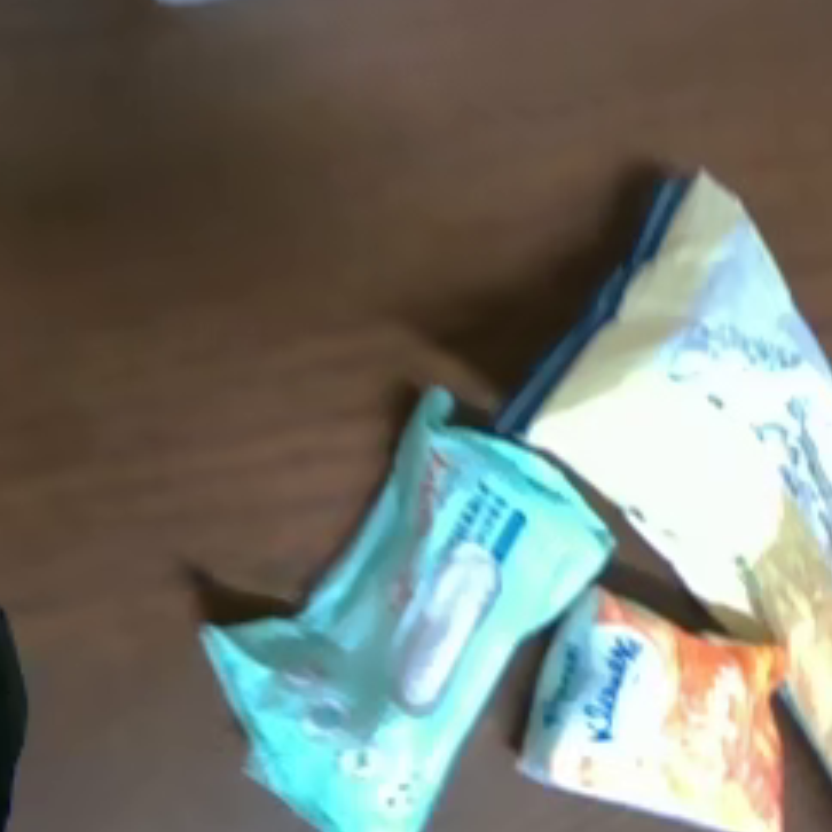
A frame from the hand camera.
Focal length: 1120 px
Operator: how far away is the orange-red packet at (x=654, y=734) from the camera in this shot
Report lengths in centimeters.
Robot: I'd estimate 29.2 centimeters.
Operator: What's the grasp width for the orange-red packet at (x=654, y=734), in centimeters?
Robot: Around 4.7 centimeters across.
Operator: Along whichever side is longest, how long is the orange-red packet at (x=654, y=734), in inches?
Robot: Maybe 2.7 inches.
